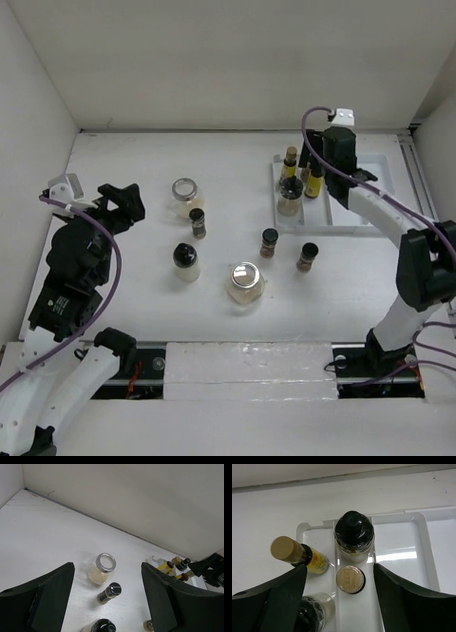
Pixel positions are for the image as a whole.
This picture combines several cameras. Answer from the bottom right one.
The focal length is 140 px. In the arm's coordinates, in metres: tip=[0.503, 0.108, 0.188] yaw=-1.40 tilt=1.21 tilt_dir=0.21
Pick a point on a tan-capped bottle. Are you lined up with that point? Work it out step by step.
Tan-capped bottle: pixel (350, 580)
Spot straight below the gripper: (339, 566)
Gap right in the image ≈ 0.012 m
Gap up in the image ≈ -0.015 m
Image right, in the arm's axes = (cos(yaw), sin(yaw)) = (cos(-1.40), sin(-1.40)) = (0.170, -0.985)
Image up, in the arm's axes = (-sin(yaw), cos(yaw)) = (0.985, 0.170)
Move = gap right * image right + gap up * image up = 0.012 * (0.170, -0.985) + (-0.015) * (0.985, 0.170) = (-0.013, -0.014) m
Goal = tip + move = (0.503, 0.108) + (-0.013, -0.014) = (0.490, 0.094) m
Distance to move = sqrt((-0.013)^2 + (-0.014)^2) = 0.019 m
Lined up (within 0.02 m)? 0.019 < 0.02, so yes
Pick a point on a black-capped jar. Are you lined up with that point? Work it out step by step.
Black-capped jar: pixel (354, 535)
Spot straight below the gripper: (339, 566)
Gap right in the image ≈ 0.017 m
Gap up in the image ≈ 0.044 m
Image right, in the arm's axes = (cos(yaw), sin(yaw)) = (cos(-1.40), sin(-1.40)) = (0.170, -0.985)
Image up, in the arm's axes = (-sin(yaw), cos(yaw)) = (0.985, 0.170)
Move = gap right * image right + gap up * image up = 0.017 * (0.170, -0.985) + 0.044 * (0.985, 0.170) = (0.046, -0.009) m
Goal = tip + move = (0.503, 0.108) + (0.046, -0.009) = (0.549, 0.099) m
Distance to move = sqrt(0.046^2 + (-0.009)^2) = 0.047 m
Lined up (within 0.02 m)? 0.047 >= 0.02, so no
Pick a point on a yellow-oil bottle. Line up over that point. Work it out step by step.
Yellow-oil bottle: pixel (300, 555)
Spot straight below the gripper: (339, 566)
Gap right in the image ≈ -0.051 m
Gap up in the image ≈ 0.018 m
Image right, in the arm's axes = (cos(yaw), sin(yaw)) = (cos(-1.40), sin(-1.40)) = (0.170, -0.985)
Image up, in the arm's axes = (-sin(yaw), cos(yaw)) = (0.985, 0.170)
Move = gap right * image right + gap up * image up = -0.051 * (0.170, -0.985) + 0.018 * (0.985, 0.170) = (0.009, 0.053) m
Goal = tip + move = (0.503, 0.108) + (0.009, 0.053) = (0.512, 0.161) m
Distance to move = sqrt(0.009^2 + 0.053^2) = 0.054 m
Lined up already (within 0.02 m)? 0.054 >= 0.02, so no
